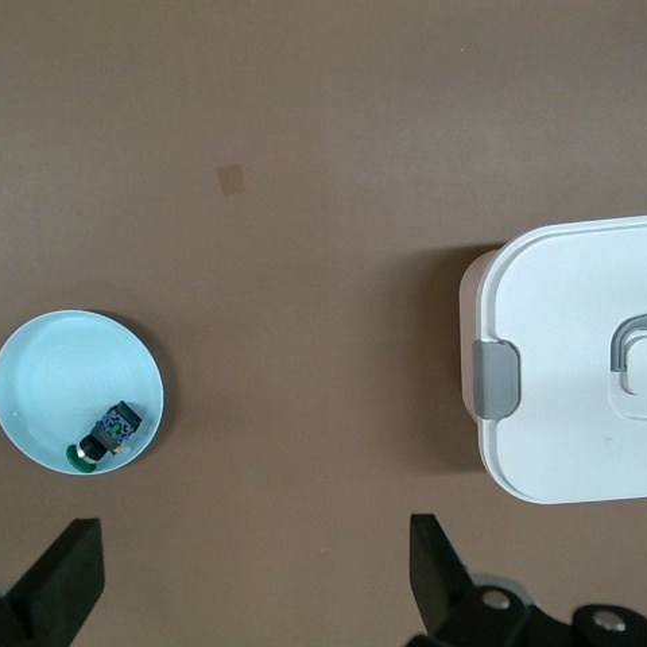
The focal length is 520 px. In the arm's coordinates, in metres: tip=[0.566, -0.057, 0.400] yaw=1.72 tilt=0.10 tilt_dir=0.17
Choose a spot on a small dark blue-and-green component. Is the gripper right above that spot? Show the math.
Small dark blue-and-green component: pixel (115, 432)
Going straight down, the gripper lands at: (282, 315)
Error right in the image ≈ -0.181 m
Error up in the image ≈ -0.118 m
Image right, in the arm's axes = (cos(yaw), sin(yaw)) = (cos(1.72), sin(1.72)) = (-0.149, 0.989)
Image up, in the arm's axes = (-sin(yaw), cos(yaw)) = (-0.989, -0.149)
Move = error right × image right + error up × image up = -0.181 × (-0.149, 0.989) + (-0.118) × (-0.989, -0.149) = (0.144, -0.161) m
Target = tip + move = (0.566, -0.057) + (0.144, -0.161) = (0.710, -0.218) m
Length of the move = √(0.144² + (-0.161)²) = 0.216 m
Lined up (within 0.02 m)? 0.216 ≥ 0.02, so no
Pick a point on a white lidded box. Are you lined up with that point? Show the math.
White lidded box: pixel (585, 445)
Going straight down, the gripper lands at: (282, 315)
Error right in the image ≈ 0.256 m
Error up in the image ≈ -0.091 m
Image right, in the arm's axes = (cos(yaw), sin(yaw)) = (cos(1.72), sin(1.72)) = (-0.149, 0.989)
Image up, in the arm's axes = (-sin(yaw), cos(yaw)) = (-0.989, -0.149)
Move = error right × image right + error up × image up = 0.256 × (-0.149, 0.989) + (-0.091) × (-0.989, -0.149) = (0.052, 0.267) m
Target = tip + move = (0.566, -0.057) + (0.052, 0.267) = (0.618, 0.210) m
Length of the move = √(0.052² + 0.267²) = 0.272 m
Lined up (within 0.02 m)? 0.272 ≥ 0.02, so no
